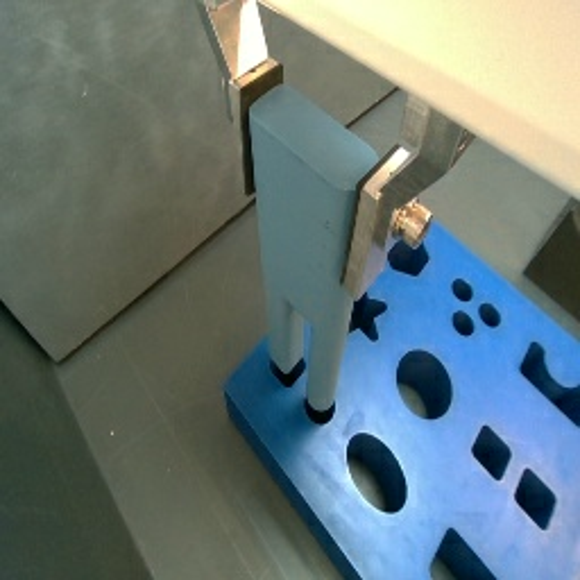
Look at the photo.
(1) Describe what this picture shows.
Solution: A metal gripper holds a grey-blue two-pronged piece with its prongs at two holes in a blue board that has many shaped cut-outs.
(2) What is the depth value of the spot at pixel column 399, row 519? (Unit: cm)
Solution: 22.9
(3) depth from camera for the spot at pixel column 216, row 39
(Unit: cm)
Solution: 12.2
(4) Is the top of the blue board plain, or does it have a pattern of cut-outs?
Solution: It has cut-outs in various shapes, including ovals, diamonds and a star.
(5) What depth would a depth sensor at the camera report for the flat blue board at column 442, row 445? (Unit: cm)
Solution: 25.1
(6) Give me the range from the camera to the spot at pixel column 205, row 161. (Unit: cm)
Solution: 36.4
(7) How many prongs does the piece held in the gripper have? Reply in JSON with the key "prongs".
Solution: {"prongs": 2}
